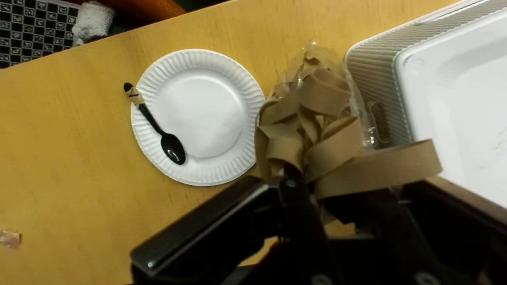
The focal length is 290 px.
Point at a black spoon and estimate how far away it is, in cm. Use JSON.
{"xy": [171, 145], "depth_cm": 48.5}
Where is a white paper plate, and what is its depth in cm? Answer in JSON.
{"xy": [201, 91], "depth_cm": 46.2}
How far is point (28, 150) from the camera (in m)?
0.518
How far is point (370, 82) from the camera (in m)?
0.362
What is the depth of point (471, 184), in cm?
31.3
